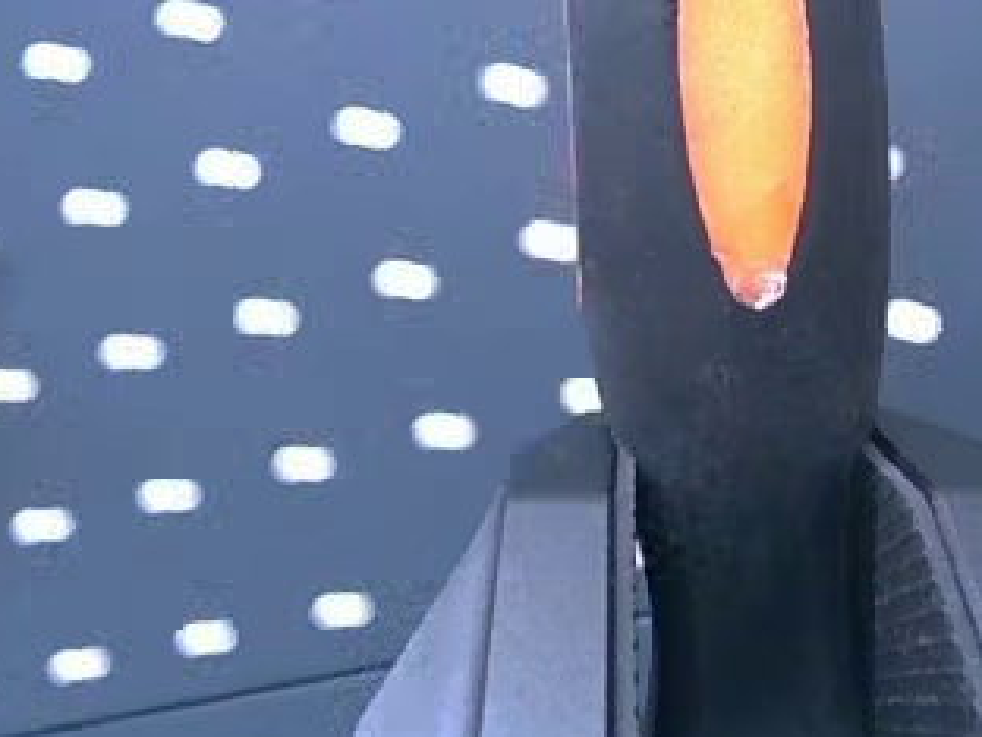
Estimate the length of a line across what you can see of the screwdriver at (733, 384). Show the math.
Physical span: about 1.9 cm
Edges: (602, 392), (878, 377)
Span in the image = sqrt((878 - 602)^2 + (392 - 377)^2) = 276 px
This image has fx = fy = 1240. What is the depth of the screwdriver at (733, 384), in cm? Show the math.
Depth = focal length * physical span / span in the image = 1240 * 1.9 / 276 = 8.5 cm
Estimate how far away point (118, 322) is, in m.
0.193
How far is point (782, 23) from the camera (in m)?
0.083
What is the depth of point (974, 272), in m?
0.177
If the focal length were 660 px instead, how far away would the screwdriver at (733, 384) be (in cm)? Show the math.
Depth = focal length * physical span / span in the image = 660 * 1.9 / 276 = 4.5 cm
